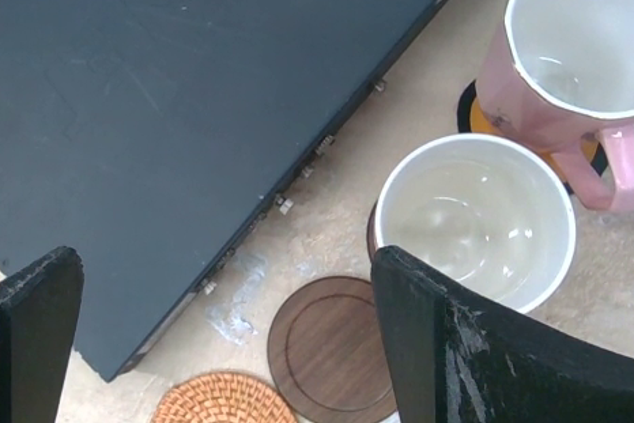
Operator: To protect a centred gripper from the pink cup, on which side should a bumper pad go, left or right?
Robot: right
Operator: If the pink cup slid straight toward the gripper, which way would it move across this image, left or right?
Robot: left
